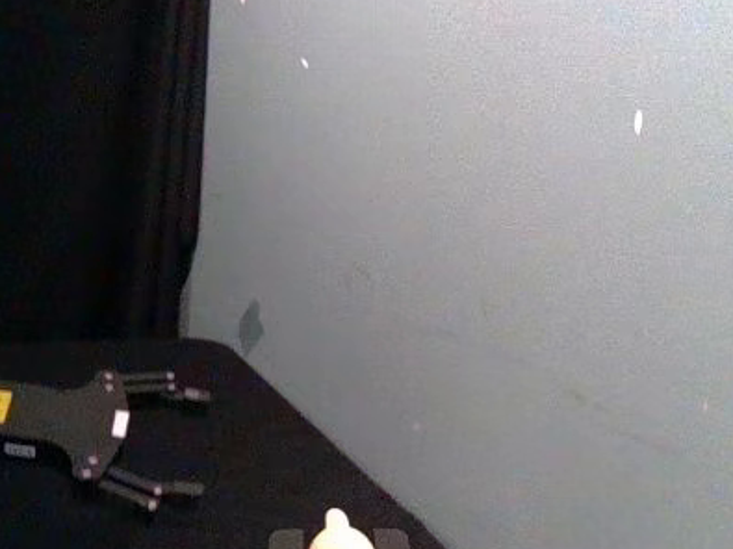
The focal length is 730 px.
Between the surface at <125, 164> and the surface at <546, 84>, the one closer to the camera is the surface at <546, 84>.
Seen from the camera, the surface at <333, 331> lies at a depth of 76 centimeters.
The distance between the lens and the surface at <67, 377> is 80 centimeters.
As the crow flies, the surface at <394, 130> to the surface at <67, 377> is 45 centimeters.
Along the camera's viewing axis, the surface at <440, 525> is 62 centimeters out.
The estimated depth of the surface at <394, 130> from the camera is 68 centimeters.
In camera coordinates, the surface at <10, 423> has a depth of 41 centimeters.
